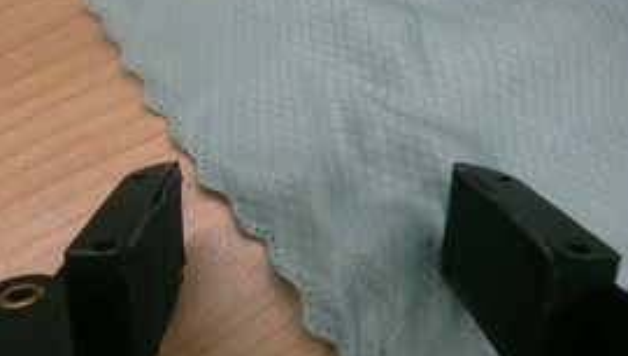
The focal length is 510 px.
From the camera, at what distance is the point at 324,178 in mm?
103

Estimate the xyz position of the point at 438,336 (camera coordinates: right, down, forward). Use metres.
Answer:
(0.021, 0.028, 0.091)

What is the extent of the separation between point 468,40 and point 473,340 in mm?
84

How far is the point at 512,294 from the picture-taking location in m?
0.07

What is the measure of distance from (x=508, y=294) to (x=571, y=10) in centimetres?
11.0

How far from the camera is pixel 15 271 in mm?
101

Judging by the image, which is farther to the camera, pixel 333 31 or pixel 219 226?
pixel 333 31

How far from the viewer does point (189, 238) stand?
109 millimetres

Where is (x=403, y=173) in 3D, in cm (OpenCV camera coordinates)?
(1.8, -0.1, 10.5)

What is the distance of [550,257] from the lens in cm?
6.8

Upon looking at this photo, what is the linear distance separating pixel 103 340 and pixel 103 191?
2.14 inches

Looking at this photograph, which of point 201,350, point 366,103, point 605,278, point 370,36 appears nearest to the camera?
point 605,278

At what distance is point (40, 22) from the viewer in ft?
0.45

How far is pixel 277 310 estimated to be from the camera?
4.04 inches

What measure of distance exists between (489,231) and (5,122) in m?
0.11

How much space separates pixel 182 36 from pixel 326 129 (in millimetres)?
52

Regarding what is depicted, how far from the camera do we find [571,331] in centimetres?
7.0

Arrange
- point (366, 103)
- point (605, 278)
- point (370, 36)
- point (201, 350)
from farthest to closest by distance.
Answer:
1. point (370, 36)
2. point (366, 103)
3. point (201, 350)
4. point (605, 278)

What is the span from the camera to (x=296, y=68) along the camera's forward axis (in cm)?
13.5

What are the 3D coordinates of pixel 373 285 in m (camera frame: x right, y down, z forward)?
(0.012, 0.022, 0.105)

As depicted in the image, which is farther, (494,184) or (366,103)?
(366,103)

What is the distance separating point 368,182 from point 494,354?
3.8 centimetres

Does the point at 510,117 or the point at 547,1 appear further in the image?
the point at 547,1
